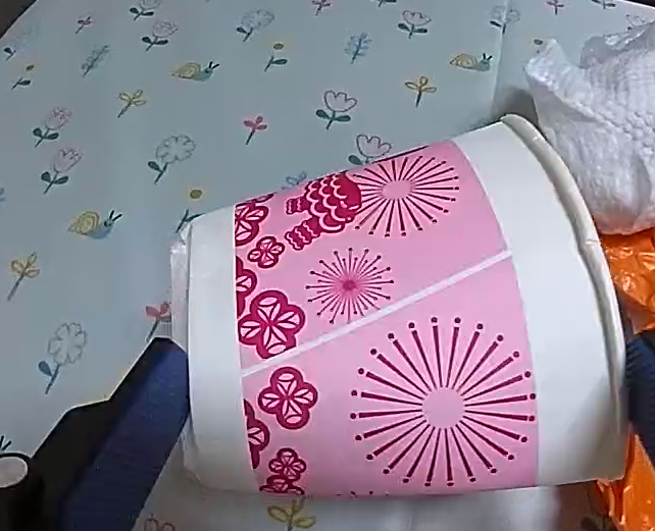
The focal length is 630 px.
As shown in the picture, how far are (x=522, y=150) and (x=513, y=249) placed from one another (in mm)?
27

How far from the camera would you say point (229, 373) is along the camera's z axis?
0.397 ft

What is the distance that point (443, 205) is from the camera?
127 mm

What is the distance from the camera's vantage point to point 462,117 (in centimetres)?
26.8

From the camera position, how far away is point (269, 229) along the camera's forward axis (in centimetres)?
13.5

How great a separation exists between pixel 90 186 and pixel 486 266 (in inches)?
7.31

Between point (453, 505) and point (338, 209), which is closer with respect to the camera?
point (338, 209)

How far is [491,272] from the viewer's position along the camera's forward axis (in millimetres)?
117

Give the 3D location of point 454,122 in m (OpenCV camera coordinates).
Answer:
(0.055, -0.062, 0.266)

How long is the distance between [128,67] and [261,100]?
0.074 meters

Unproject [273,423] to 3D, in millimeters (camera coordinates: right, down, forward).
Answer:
(-11, 31, 119)

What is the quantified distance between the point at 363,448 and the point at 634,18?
1.035ft

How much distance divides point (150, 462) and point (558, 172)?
0.097m

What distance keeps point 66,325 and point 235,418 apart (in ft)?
0.395

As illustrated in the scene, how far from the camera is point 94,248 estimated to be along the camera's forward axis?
23.1 centimetres

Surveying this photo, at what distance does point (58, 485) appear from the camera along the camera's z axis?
0.079 metres

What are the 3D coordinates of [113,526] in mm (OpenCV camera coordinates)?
(-33, 41, 87)

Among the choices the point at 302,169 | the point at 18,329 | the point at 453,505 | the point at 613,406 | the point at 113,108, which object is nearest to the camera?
the point at 613,406

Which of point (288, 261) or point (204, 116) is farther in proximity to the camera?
point (204, 116)

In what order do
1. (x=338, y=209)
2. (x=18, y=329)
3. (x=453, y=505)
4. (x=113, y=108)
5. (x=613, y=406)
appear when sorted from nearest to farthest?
(x=613, y=406)
(x=338, y=209)
(x=453, y=505)
(x=18, y=329)
(x=113, y=108)

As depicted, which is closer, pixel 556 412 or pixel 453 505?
pixel 556 412

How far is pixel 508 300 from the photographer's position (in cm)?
11.5

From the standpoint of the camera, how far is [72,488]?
0.079 meters
